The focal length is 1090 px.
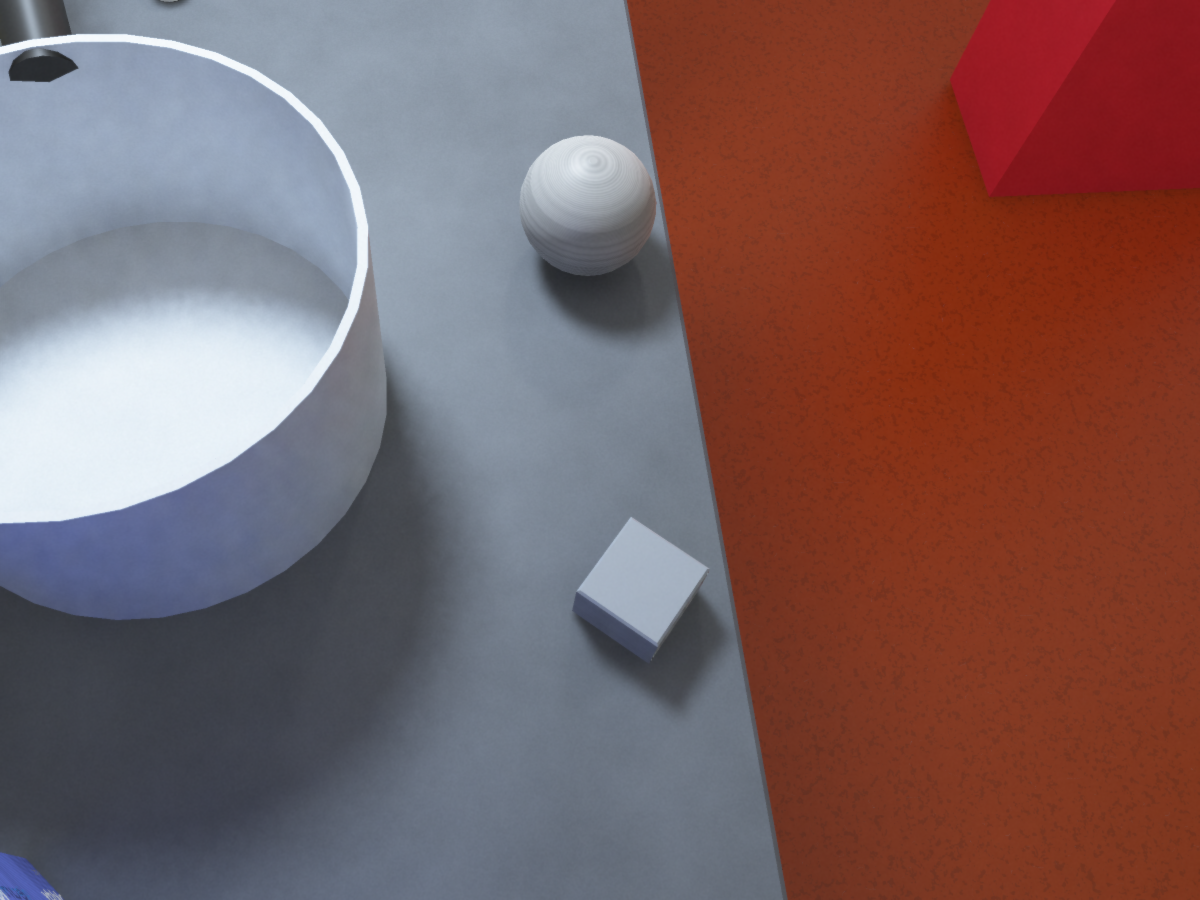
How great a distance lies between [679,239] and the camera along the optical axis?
4.854ft

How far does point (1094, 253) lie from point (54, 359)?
1.466 meters

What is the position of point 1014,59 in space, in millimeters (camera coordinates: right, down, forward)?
(557, -525, 1462)

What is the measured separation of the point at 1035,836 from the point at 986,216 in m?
0.838

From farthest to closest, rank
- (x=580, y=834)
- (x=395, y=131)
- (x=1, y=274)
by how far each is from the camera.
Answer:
(x=395, y=131), (x=1, y=274), (x=580, y=834)

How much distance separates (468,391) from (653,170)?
0.134 metres

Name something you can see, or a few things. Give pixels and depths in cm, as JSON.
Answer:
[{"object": "ball", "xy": [587, 205], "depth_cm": 39.9}]

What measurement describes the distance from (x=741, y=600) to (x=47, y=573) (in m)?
1.010

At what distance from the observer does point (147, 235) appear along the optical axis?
427mm

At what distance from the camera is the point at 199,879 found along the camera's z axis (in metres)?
0.334

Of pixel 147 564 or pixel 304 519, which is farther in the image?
pixel 304 519

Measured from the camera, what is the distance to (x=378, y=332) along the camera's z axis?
370 mm

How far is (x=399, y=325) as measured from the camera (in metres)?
0.425

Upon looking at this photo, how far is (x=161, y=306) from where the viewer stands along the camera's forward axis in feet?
1.360

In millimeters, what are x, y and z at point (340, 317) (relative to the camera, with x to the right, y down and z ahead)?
(-100, -51, 419)

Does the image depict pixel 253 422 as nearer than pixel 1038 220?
Yes

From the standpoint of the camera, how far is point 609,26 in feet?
1.651

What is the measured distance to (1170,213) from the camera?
1.578 m
